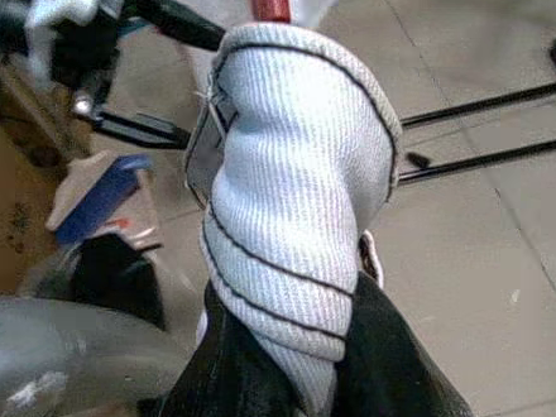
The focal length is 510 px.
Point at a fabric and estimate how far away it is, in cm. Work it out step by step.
Position in the image: (306, 173)
Edges: (276, 362), (313, 33)
Size in the image = √((313 - 276)² + (362 - 33)²) = 331 px
Real size ≈ 4.3 cm
Depth = focal length · real size / size in the image = 510 · 4.3 / 331 = 6.6 cm
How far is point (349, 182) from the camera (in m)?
0.07
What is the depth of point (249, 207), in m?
0.07
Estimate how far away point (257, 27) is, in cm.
6.7
